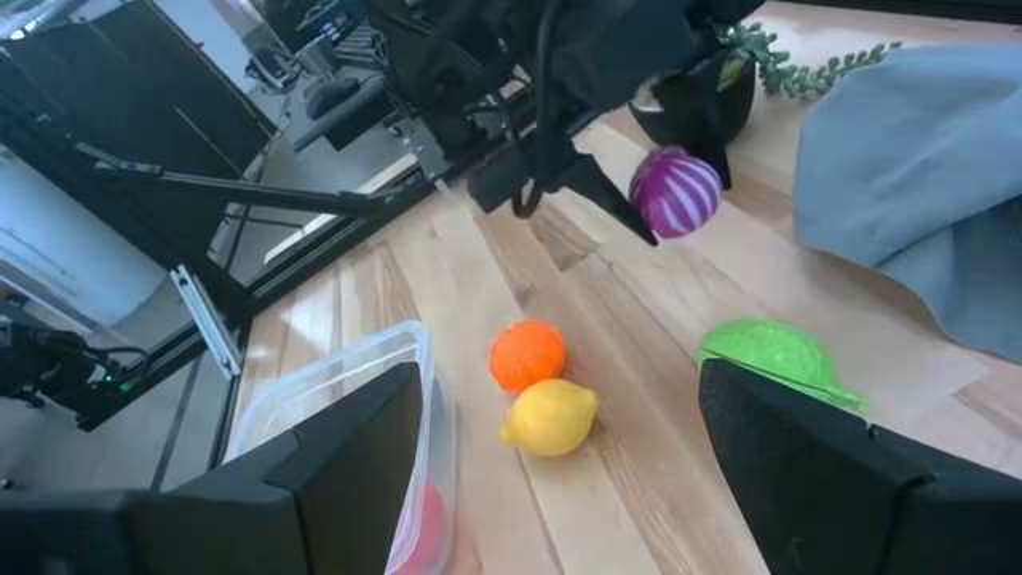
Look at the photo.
Tell me if the vegetable seen at (674,192) is wider than 30 mm. Answer in JSON.
Answer: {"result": true}
Please report the distance between the lens and the vegetable seen at (674,192). Report lengths in mm. Answer in JSON.
Answer: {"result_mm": 284}
